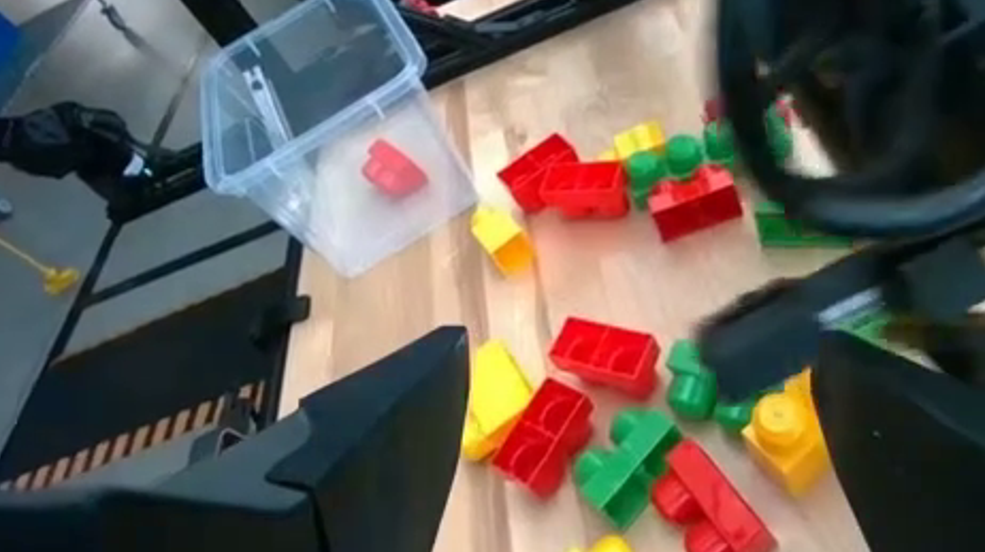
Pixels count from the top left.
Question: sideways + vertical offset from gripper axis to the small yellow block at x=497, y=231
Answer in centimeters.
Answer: 7.8 left, then 13.3 down

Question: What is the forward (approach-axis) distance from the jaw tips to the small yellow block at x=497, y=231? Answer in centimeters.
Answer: 41.0

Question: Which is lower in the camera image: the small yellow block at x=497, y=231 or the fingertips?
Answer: the fingertips

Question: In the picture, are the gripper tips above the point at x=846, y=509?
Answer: yes

